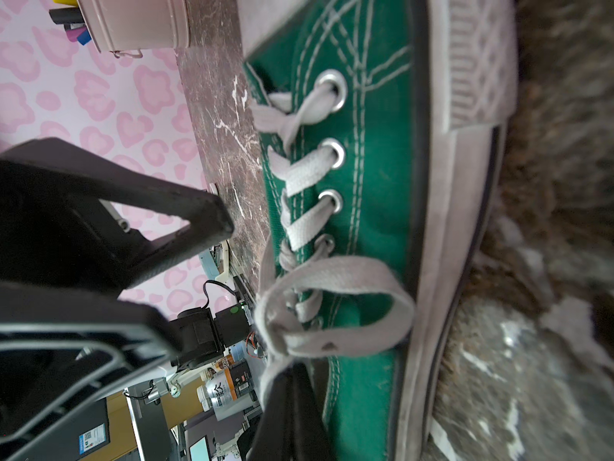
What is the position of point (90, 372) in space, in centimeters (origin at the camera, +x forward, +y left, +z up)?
(7.0, 6.3, -3.8)

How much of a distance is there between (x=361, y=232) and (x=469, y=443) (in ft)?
0.320

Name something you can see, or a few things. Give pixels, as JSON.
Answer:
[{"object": "off-white laces", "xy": [325, 271]}]

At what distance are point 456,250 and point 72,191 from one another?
127 mm

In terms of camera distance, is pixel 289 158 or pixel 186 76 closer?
pixel 289 158

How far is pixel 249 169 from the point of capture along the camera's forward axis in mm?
273

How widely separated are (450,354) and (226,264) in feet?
1.805

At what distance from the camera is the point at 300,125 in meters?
0.081

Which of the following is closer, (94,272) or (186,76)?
(94,272)

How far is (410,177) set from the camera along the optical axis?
0.221 ft

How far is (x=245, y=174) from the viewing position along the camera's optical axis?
292mm

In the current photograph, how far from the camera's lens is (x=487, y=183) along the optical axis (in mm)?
68

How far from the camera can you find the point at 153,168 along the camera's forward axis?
60.4 cm

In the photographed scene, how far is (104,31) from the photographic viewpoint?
29.3 cm

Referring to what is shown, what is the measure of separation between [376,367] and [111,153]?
68.6 cm

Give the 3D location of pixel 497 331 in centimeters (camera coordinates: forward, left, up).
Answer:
(8.8, -6.1, -3.1)

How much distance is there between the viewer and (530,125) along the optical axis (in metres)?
0.066

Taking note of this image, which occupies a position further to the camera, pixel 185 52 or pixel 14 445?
pixel 185 52
